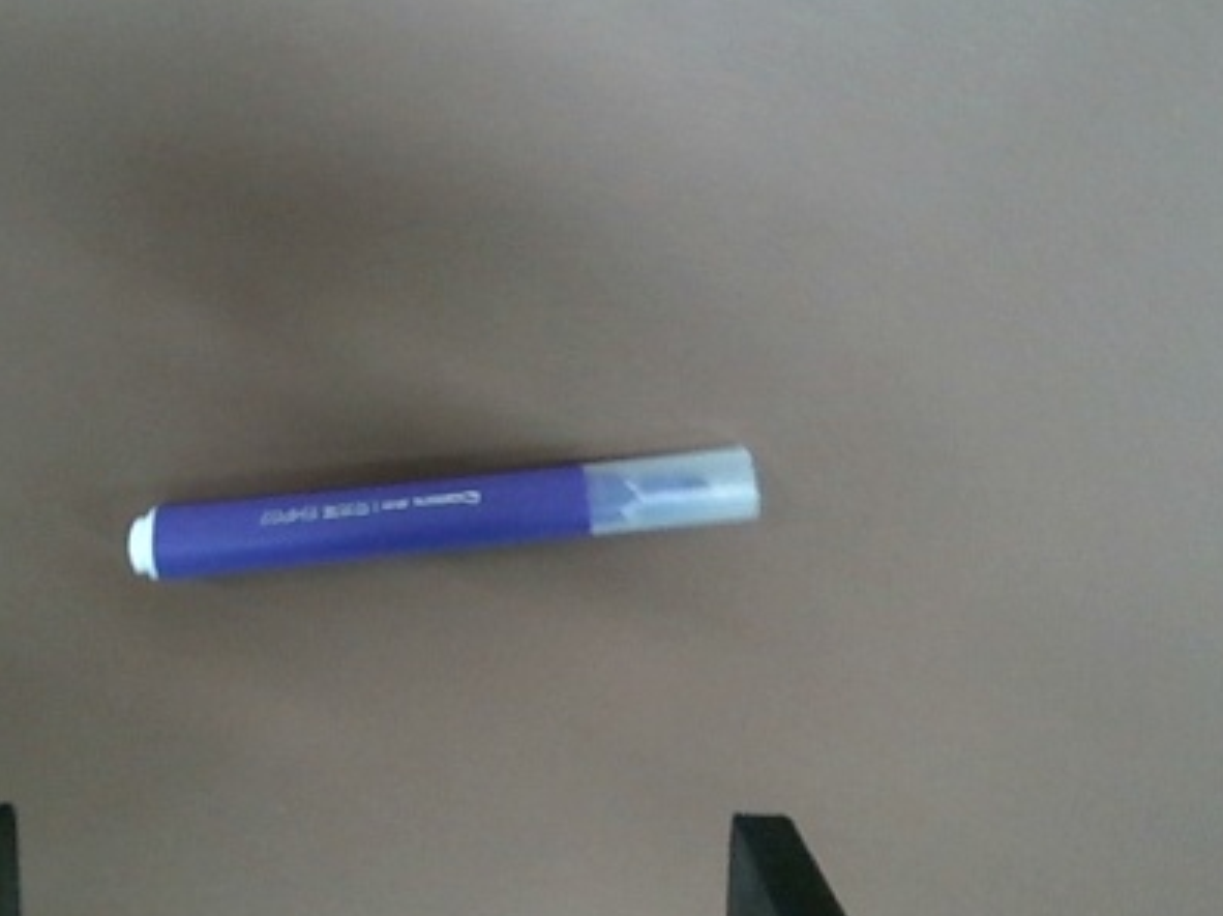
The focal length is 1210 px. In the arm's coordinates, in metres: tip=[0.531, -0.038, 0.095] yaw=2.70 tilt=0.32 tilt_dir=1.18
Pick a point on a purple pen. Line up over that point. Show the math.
Purple pen: at (442, 513)
Where the gripper would land: (393, 504)
Offset right in the picture ≈ 0.011 m
Offset up in the picture ≈ -0.002 m
Picture right, in the arm's axes = (cos(yaw), sin(yaw)) = (cos(2.70), sin(2.70)) = (-0.904, 0.427)
Picture up, in the arm's axes = (-sin(yaw), cos(yaw)) = (-0.427, -0.904)
Move = offset right · picture right + offset up · picture up = 0.011 · (-0.904, 0.427) + (-0.002) · (-0.427, -0.904) = (-0.009, 0.007) m
New position = tip + move = (0.531, -0.038) + (-0.009, 0.007) = (0.522, -0.031) m
Distance to move = √((-0.009)² + 0.007²) = 0.011 m
Lined up before the move (within 0.02 m)? 0.011 < 0.02, so yes
